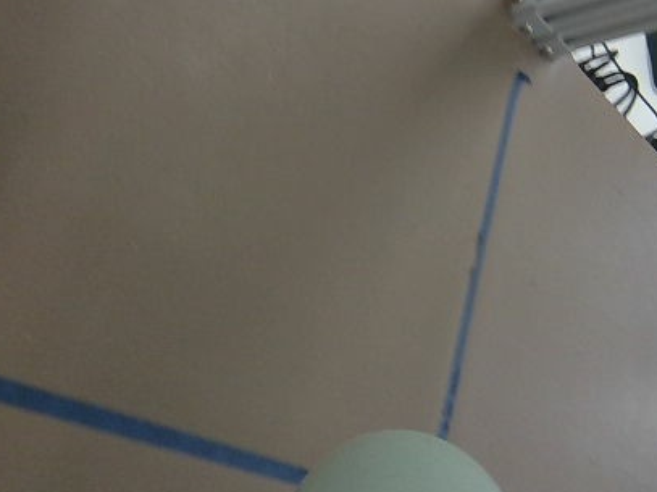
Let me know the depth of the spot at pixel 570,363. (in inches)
about 24.3 in
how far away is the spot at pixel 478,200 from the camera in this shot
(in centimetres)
about 54.7 cm
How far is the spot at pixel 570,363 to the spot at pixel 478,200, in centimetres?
about 17.1 cm
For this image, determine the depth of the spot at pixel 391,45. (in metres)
about 0.492 m
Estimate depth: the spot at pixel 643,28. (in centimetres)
about 56.9 cm
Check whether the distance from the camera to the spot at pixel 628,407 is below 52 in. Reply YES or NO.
YES
